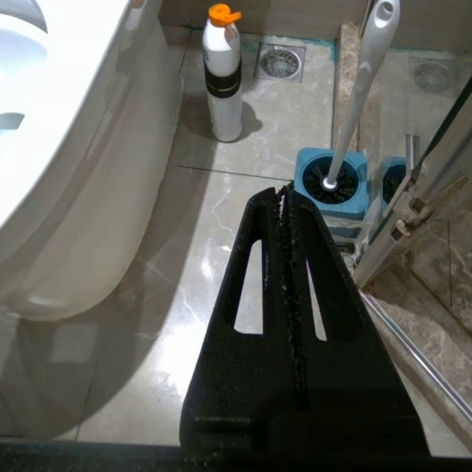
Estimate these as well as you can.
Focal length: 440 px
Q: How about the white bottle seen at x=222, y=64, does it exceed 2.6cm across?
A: yes
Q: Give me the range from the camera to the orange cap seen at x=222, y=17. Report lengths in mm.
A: about 598mm
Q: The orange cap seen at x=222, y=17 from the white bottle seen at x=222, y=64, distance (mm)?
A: about 71mm
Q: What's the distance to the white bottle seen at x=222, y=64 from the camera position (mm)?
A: about 654mm
